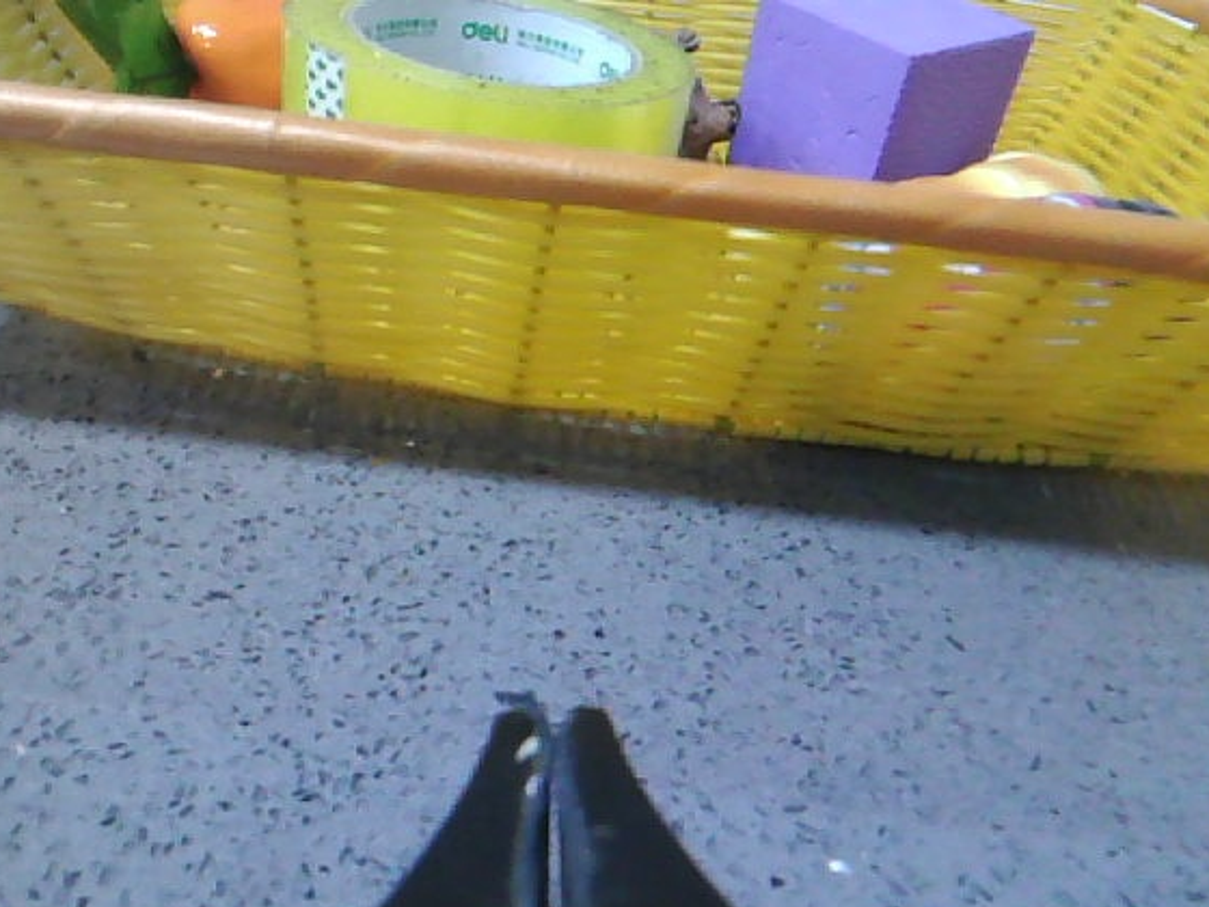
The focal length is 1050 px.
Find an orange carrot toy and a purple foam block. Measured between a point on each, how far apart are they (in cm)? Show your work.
Orange carrot toy: pixel (223, 44), depth ≈ 30.8 cm
Purple foam block: pixel (868, 83), depth ≈ 31.2 cm
Gap in the image plane ≈ 18.8 cm
Depth gap = 31.2 - 30.8 = 0.4 cm
Total distance = √(gap in the image plane² + depth gap²) = √(18.8² + 0.4²) = 18.8 cm
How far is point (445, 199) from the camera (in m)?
0.18
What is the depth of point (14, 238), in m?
0.20
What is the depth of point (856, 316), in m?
0.20
